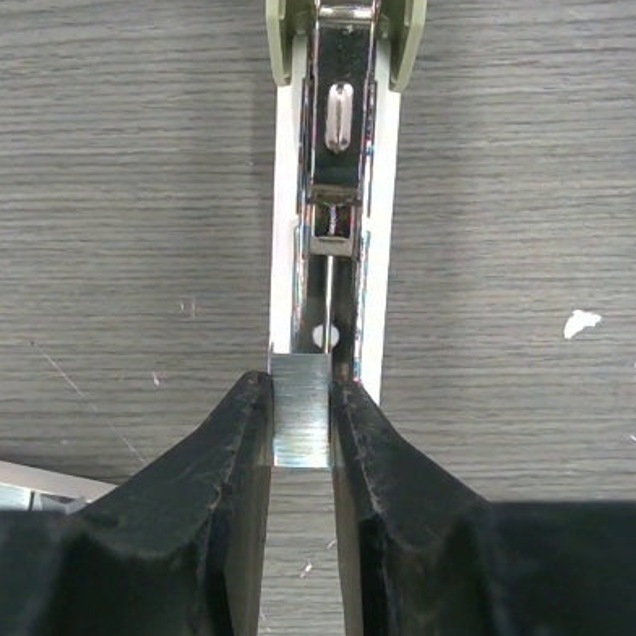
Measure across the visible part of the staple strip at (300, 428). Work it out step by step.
Actual span ~ 2.5 cm
Edges: (300, 354), (300, 469)
Span in the image = 469 - 354 = 115 px
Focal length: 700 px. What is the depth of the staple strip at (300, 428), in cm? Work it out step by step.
Distance from the camera = focal length * actual span / span in the image = 700 * 2.5 / 115 = 15.2 cm
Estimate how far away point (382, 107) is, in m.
0.149
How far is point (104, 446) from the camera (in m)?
0.199
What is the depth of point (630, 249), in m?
0.184
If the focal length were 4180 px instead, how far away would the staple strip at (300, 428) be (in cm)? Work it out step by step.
Distance from the camera = focal length * actual span / span in the image = 4180 * 2.5 / 115 = 90.9 cm
